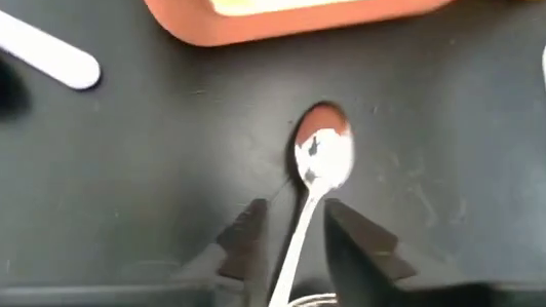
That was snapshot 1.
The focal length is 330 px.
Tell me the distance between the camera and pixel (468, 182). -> about 8.3 inches
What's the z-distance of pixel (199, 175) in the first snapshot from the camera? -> about 6.9 inches
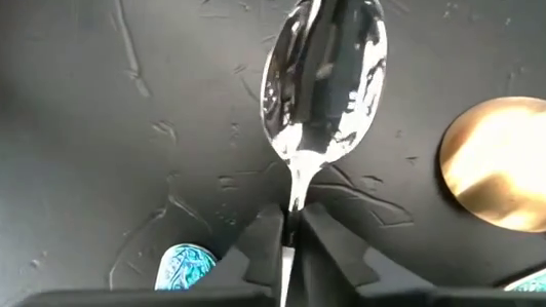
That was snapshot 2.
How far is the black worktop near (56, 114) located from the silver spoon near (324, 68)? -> about 3.6 inches
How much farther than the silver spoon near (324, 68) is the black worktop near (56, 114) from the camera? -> about 0.9 inches
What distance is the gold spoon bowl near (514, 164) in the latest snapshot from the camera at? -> about 4.0 inches
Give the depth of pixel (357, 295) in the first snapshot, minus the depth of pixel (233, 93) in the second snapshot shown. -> -1.3 inches
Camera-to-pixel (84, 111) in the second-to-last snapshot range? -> about 6.5 inches
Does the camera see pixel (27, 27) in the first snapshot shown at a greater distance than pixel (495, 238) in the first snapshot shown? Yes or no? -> no
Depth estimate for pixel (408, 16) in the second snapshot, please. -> about 4.2 inches
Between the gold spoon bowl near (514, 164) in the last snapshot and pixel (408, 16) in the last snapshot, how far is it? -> about 2.2 inches
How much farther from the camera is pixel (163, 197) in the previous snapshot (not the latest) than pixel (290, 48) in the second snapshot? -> 3.0 inches
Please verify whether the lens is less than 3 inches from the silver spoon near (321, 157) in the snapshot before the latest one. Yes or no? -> no
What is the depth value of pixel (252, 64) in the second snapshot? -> about 4.3 inches
